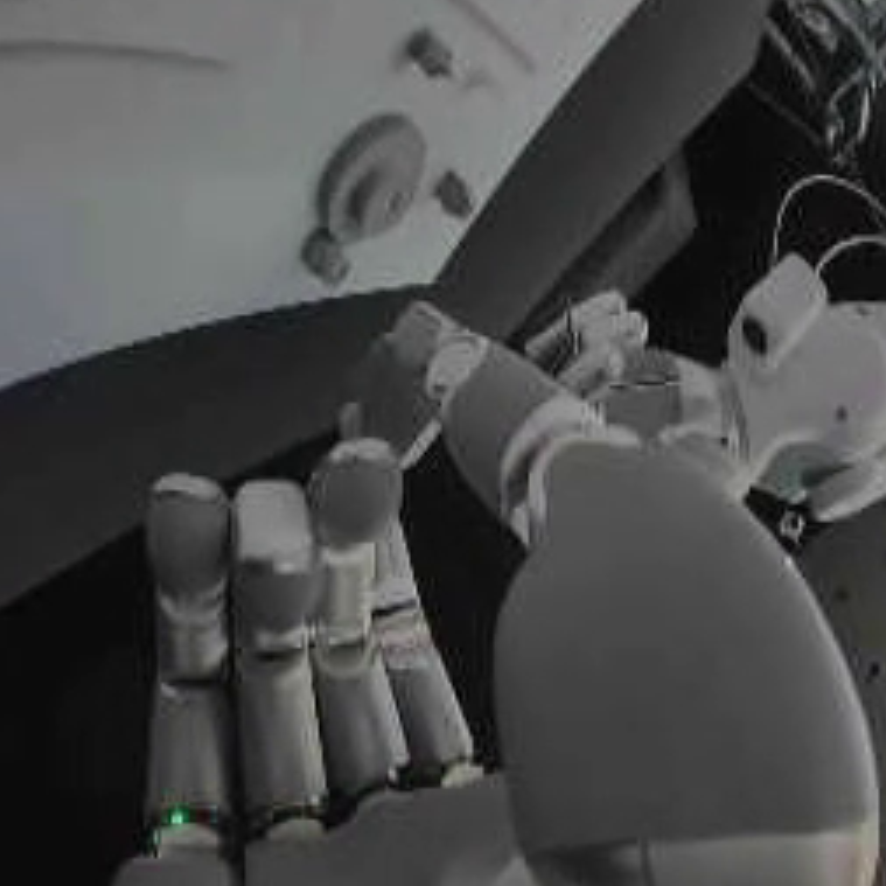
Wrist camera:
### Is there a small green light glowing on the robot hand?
Yes, there is.

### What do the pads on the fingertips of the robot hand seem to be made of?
They seem to be made of a smooth grey rubber or plastic.

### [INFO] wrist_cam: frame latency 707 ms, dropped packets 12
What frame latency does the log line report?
The log line reports a frame latency of 707 ms.

### Looking at the disc located at [376, 190], how wide is it?
2.3 in

### Report the depth value at the disc located at [376, 190].
7.9 in

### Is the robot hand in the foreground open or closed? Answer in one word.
Open

